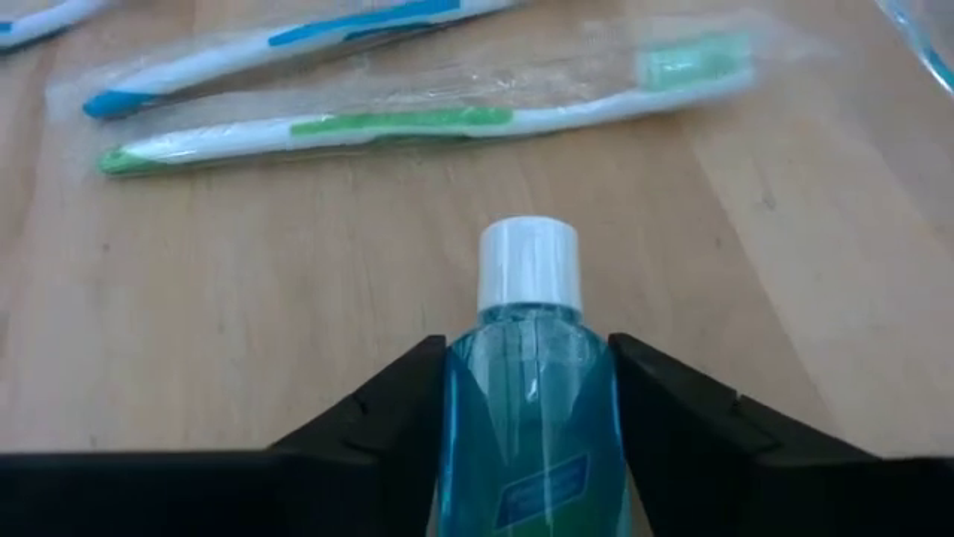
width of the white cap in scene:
0.8 inches.
